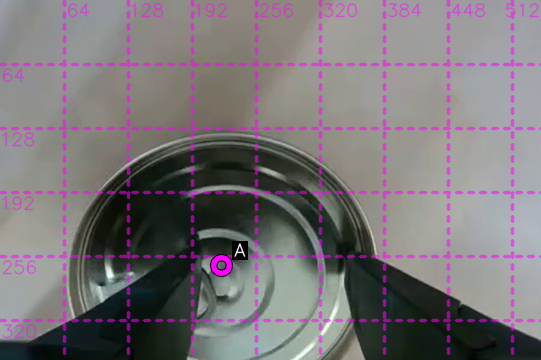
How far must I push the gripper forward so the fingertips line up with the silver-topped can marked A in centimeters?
0.9 centimeters
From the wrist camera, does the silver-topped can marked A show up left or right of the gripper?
Left
